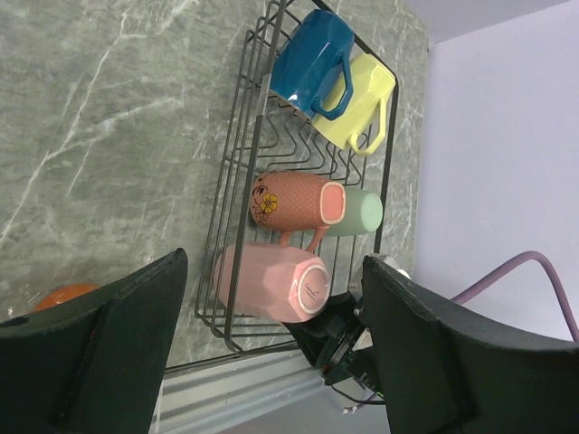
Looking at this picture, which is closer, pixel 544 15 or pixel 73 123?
pixel 73 123

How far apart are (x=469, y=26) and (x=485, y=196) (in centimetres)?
41.5

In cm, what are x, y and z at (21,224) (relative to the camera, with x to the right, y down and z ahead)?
(-23.5, 0.5, 30.8)

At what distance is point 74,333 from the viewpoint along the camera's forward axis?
7.3cm

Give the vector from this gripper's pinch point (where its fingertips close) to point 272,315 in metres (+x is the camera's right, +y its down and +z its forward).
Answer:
(-0.009, 0.075, 0.194)

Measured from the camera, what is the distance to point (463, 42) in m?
0.876

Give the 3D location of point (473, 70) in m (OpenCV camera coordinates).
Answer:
(0.451, -0.361, 0.853)

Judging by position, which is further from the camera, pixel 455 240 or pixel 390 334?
pixel 455 240

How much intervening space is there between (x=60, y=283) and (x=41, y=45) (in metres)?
0.217

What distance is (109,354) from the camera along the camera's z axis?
0.087 meters

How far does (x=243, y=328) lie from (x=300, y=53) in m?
0.360

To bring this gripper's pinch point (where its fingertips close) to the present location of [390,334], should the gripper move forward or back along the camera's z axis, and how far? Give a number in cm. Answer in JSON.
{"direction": "back", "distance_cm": 4.0}

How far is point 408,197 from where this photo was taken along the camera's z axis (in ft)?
2.709

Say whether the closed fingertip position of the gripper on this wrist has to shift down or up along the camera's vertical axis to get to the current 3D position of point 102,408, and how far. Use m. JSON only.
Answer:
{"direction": "down", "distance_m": 0.028}

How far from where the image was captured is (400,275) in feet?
0.387

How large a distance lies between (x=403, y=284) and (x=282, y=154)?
0.440 meters

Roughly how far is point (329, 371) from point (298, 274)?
0.113m

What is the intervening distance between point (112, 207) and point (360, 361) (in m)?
0.287

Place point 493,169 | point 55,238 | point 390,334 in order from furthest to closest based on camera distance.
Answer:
1. point 493,169
2. point 55,238
3. point 390,334

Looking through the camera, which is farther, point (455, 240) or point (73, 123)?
point (455, 240)

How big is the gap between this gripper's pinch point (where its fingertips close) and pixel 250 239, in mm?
347

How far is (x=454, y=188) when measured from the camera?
34.00 inches

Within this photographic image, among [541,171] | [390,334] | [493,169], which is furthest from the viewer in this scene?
[493,169]

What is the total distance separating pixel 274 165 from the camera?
518mm

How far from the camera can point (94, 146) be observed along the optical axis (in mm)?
347

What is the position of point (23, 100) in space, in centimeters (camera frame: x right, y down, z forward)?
(-23.1, -10.4, 30.6)

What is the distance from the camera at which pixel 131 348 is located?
0.099m
